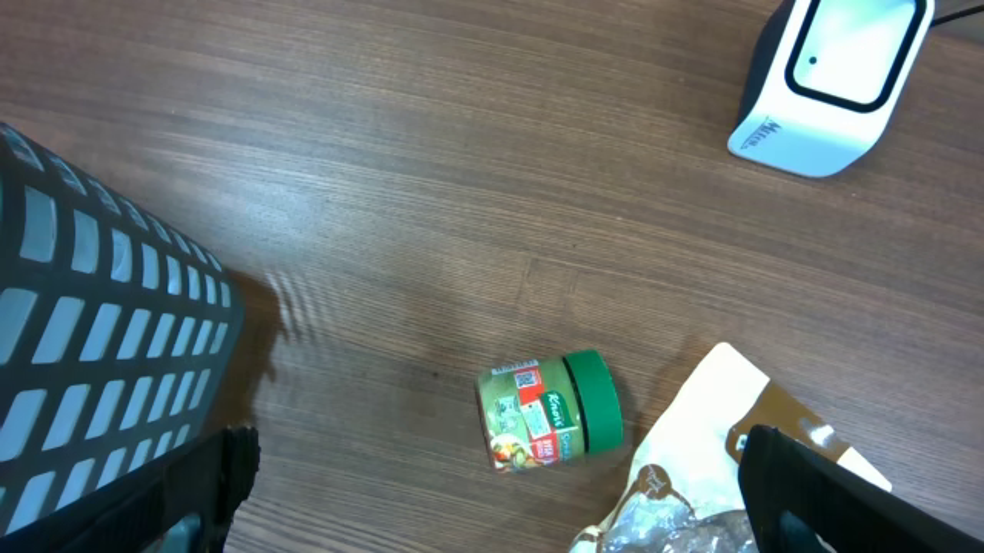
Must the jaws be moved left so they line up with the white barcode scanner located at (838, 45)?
nope
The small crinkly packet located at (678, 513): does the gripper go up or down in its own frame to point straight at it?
down
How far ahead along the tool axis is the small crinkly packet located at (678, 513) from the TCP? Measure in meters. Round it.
0.17
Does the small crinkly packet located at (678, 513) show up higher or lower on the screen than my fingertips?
lower
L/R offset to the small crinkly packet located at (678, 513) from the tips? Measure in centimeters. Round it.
13 right
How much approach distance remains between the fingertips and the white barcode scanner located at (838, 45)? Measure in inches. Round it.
12
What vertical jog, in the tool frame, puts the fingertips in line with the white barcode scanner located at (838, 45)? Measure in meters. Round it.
0.07 up
